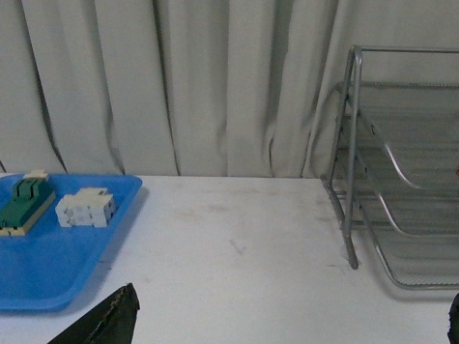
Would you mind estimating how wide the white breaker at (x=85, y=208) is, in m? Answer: 0.085 m.
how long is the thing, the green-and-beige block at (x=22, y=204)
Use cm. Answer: 12.3 cm.
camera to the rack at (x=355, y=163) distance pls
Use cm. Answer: 53.1 cm.
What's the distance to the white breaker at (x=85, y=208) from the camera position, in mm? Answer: 579 mm.
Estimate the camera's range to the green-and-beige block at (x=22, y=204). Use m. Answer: 0.598 m.
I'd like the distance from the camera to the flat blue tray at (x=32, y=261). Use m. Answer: 0.523 m.
